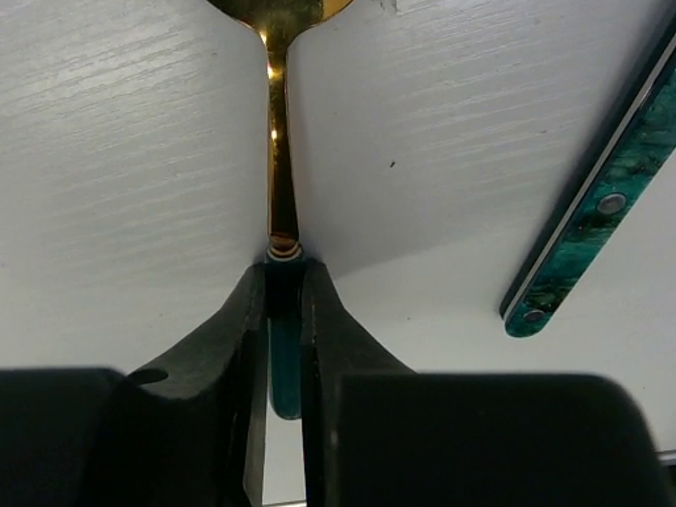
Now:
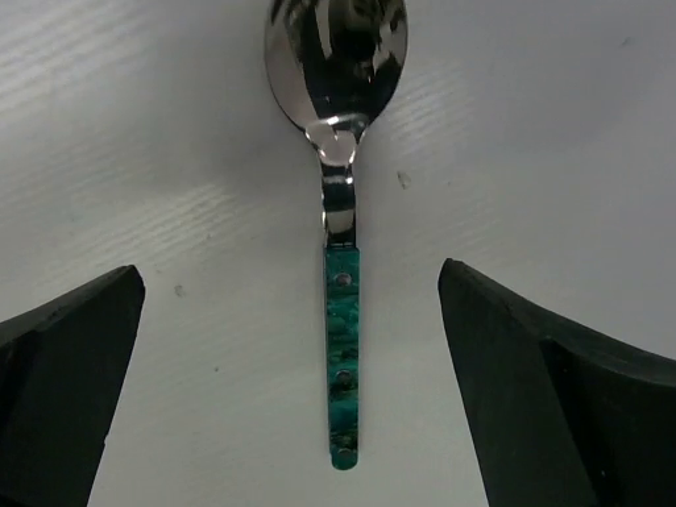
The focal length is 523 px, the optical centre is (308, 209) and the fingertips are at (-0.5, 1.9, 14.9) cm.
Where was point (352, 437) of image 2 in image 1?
[557, 296]
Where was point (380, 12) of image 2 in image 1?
out of view
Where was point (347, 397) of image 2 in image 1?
[592, 237]
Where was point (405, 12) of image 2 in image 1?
out of view
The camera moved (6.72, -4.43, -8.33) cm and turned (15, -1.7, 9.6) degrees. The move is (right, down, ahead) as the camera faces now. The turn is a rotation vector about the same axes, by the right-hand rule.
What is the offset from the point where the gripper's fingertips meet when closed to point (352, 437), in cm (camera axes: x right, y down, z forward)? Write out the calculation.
Match in image 1: (557, 296)
Lens distortion: small
With the camera's turn undone = (557, 296) rotated by (-15, 1.7, -9.6) degrees = (619, 399)
Disparity in x = 619 - 352 = 267 px
Pixels from centre = 619 - 308 = 311 px
Depth = (focal length * move right - pixels from centre * move ahead) / disparity = (523 * 6.72 - 311 * (-8.33)) / 267 = (3514.56 - (-2590.63)) / 267 = 6105.19 / 267 = 22.9 cm
Right of the camera = (x - centre x) * depth / focal length = (352 - 308) * 22.9 / 523 = 1.9 cm
Down from the camera = (y - centre y) * depth / focal length = (437 - 209) * 22.9 / 523 = 10.0 cm
From the fingertips = (right, down, depth) - fingertips = (1.9, 10.0, 22.9) - (-0.5, 1.9, 14.9) = (2.4, 8.1, 8.0) cm
Between the fingers? no
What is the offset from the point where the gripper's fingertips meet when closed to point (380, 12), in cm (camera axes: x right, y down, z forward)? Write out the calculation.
Match in image 1: out of view, so can't triangulate
Depth: about 14.0 cm
Right of the camera = (x - centre x) * depth / focal length = (380 - 308) * 14.0 / 523 = 1.9 cm
Down from the camera = (y - centre y) * depth / focal length = (12 - 209) * 14.0 / 523 = -5.3 cm
From the fingertips = (right, down, depth) - fingertips = (1.9, -5.3, 14.0) - (-0.5, 1.9, 14.9) = (2.4, -7.2, -0.9) cm
Between the fingers? no
